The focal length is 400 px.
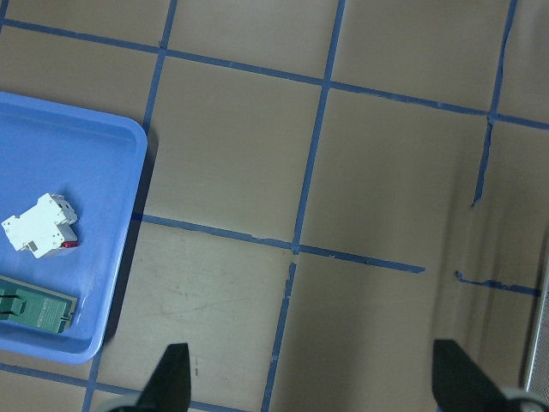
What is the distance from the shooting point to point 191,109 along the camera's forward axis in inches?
22.35

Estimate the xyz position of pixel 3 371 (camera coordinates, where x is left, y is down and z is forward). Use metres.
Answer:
(0.378, 0.226, 0.545)

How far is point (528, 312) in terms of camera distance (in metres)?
0.56

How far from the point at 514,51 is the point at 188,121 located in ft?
1.59

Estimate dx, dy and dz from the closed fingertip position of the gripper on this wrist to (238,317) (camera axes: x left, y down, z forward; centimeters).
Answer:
(6.5, 9.5, 39.4)

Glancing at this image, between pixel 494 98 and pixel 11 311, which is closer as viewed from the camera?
pixel 11 311

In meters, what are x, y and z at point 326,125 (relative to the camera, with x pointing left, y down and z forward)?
(-0.071, -0.117, 0.570)

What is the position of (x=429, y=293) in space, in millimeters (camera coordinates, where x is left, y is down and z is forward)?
(-215, 122, 560)

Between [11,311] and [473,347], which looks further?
[473,347]

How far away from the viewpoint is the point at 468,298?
0.56 metres

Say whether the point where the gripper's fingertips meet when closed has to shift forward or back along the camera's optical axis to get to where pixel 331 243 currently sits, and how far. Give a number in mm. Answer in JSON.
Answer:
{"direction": "forward", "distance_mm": 401}

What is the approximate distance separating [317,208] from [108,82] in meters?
0.35

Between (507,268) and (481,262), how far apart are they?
0.124 ft

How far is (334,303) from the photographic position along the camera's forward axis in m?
0.56

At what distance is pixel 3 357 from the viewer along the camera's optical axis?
21.49 inches

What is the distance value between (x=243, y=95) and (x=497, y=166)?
14.94 inches

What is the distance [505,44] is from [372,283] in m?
0.40

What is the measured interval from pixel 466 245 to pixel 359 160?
0.19 meters

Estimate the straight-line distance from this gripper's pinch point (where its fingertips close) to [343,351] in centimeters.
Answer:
42.7

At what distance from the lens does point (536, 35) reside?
0.58 metres

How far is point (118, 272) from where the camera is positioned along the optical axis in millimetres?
554

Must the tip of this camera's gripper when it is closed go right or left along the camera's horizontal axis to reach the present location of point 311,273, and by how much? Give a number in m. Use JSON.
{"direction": "right", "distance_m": 0.037}

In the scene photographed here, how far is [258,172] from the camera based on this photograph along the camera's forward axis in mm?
565

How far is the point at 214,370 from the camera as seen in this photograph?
55.1 centimetres
